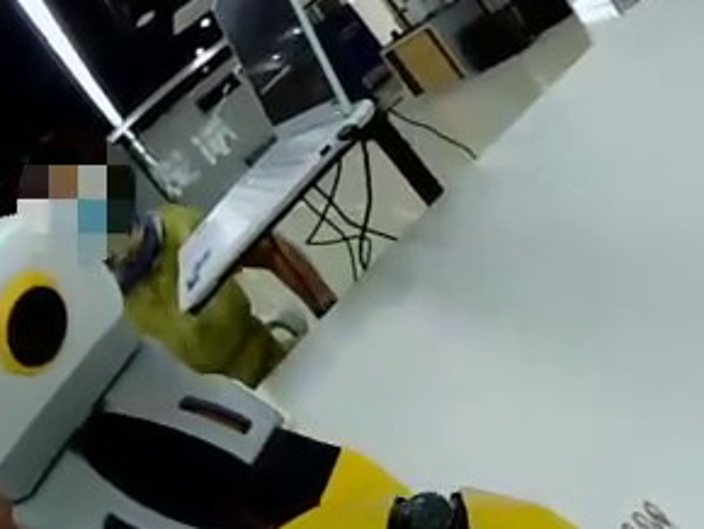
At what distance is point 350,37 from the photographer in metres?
5.420

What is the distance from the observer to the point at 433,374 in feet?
1.147

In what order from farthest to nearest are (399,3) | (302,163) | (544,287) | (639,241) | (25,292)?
(399,3), (302,163), (544,287), (639,241), (25,292)

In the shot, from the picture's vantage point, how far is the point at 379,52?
537.6 cm

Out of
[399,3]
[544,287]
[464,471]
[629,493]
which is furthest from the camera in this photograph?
[399,3]

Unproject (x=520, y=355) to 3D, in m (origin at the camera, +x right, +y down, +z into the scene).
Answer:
(0.104, 0.057, 0.303)

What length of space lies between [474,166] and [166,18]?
214.26 inches

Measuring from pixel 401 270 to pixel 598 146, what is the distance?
0.761ft

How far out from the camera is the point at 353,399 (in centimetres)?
39.8

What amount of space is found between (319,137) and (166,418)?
1.356ft

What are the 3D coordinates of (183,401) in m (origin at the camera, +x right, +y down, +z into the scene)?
(-0.055, 0.043, 0.156)

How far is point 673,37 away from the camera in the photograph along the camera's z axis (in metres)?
0.506

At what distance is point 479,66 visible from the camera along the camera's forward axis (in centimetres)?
468.8

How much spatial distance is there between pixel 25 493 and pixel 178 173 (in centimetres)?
611.0

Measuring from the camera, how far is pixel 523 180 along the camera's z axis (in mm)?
489

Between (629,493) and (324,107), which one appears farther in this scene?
(324,107)

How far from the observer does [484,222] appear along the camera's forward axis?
47.8 centimetres

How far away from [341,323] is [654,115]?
37.2 centimetres

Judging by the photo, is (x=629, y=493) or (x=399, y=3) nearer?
(x=629, y=493)

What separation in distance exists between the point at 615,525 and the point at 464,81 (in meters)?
5.152

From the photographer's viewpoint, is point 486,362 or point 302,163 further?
point 302,163

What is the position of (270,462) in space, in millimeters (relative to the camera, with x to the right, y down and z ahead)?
(-24, 56, 139)

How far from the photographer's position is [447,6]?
4.611 meters
